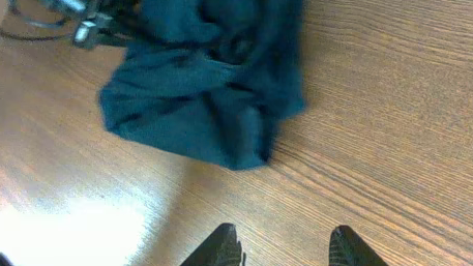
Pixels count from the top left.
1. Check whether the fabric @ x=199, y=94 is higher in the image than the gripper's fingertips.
yes
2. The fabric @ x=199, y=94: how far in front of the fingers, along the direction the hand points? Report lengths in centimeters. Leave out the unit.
32.4
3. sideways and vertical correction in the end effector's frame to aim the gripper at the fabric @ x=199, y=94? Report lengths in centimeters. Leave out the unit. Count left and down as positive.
10.7, 7.8
